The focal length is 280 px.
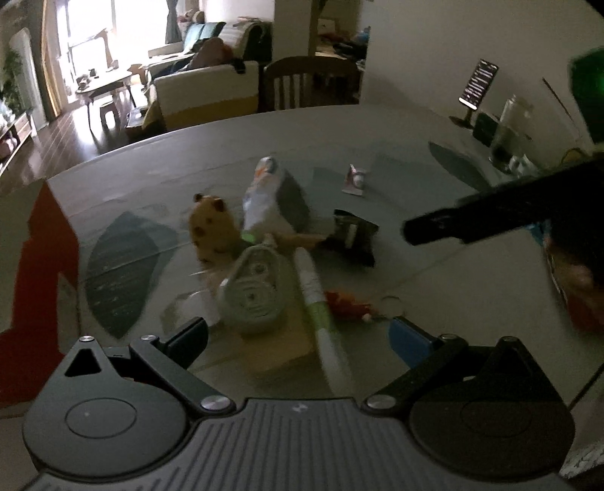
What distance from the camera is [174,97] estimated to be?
1.476 m

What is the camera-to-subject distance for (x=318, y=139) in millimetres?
488

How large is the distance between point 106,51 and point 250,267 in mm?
4722

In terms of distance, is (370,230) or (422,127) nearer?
(370,230)

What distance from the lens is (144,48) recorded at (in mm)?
2996

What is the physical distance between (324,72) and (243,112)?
0.934 m

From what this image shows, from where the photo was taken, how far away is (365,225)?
0.307m

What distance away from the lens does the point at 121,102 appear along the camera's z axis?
2793 mm

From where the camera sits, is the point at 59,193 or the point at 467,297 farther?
the point at 59,193

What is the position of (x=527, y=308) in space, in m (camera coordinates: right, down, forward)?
(0.289, 0.071, 0.266)

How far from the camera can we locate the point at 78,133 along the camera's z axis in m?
2.296

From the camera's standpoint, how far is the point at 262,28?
149.1cm

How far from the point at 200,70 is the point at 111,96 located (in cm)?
297.7

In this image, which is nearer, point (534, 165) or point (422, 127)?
point (534, 165)

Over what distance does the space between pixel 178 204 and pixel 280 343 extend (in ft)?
0.811

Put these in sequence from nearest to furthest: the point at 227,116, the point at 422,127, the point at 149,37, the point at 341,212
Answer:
1. the point at 341,212
2. the point at 422,127
3. the point at 227,116
4. the point at 149,37

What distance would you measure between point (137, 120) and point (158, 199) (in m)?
2.350

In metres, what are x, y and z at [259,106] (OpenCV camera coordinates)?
(-0.287, -1.067, 1.859)

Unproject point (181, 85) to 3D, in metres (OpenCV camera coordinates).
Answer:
(-0.739, -1.048, 1.446)

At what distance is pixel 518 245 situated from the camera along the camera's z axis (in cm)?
34.0

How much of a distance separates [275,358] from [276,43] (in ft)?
6.967

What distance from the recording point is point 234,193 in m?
0.370

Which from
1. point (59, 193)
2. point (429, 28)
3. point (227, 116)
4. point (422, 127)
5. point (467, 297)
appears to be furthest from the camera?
point (227, 116)
